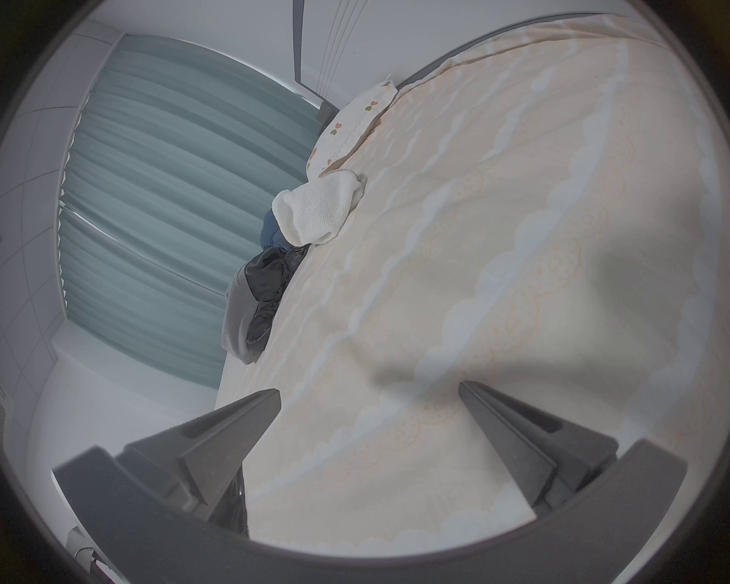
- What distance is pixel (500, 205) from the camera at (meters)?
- Depth: 0.09m.
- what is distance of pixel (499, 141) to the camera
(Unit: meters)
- Somewhere near 0.11m.
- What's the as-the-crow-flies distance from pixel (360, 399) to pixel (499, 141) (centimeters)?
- Estimated: 21cm.
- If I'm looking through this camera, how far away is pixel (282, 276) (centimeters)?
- It's 43cm away.
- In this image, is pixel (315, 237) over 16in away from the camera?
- nope
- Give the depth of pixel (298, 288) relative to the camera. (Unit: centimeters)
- 35cm or so.
